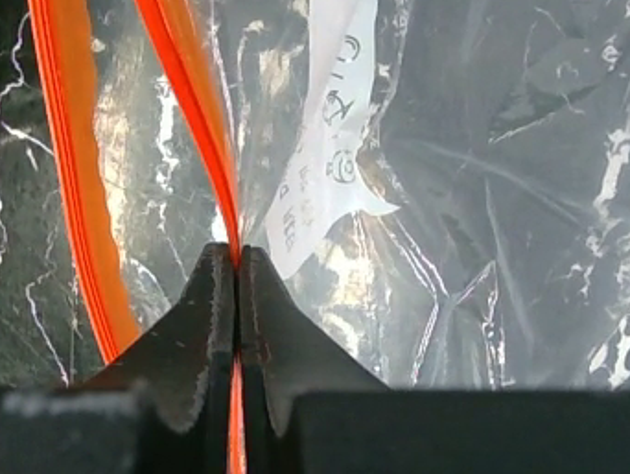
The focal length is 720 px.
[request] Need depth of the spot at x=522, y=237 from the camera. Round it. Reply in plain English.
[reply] The depth of the spot at x=522, y=237 is 13 in.
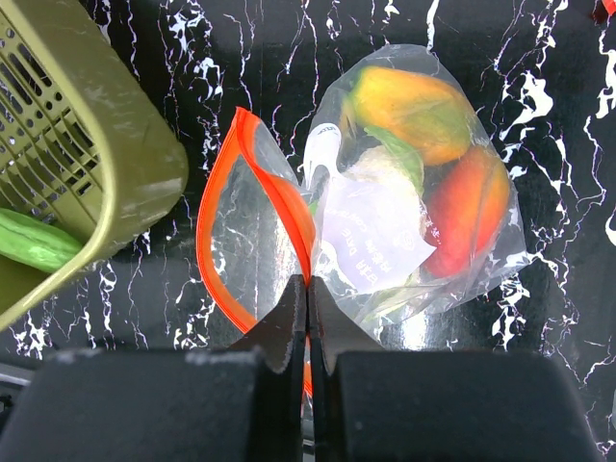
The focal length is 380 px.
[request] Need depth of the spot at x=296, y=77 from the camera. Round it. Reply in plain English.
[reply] The depth of the spot at x=296, y=77 is 15 in.
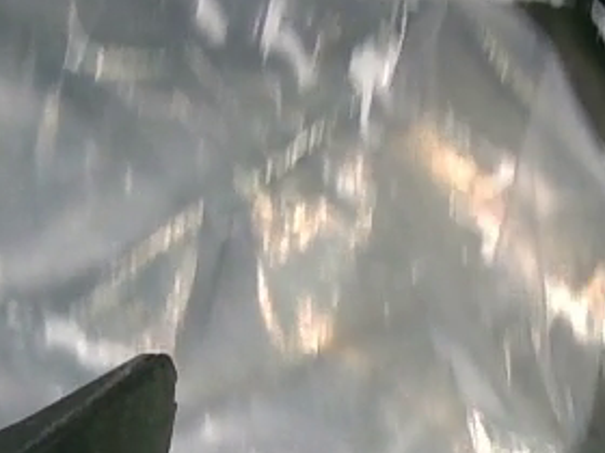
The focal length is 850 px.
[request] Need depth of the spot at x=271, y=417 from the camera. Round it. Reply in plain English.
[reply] The depth of the spot at x=271, y=417 is 9 in.
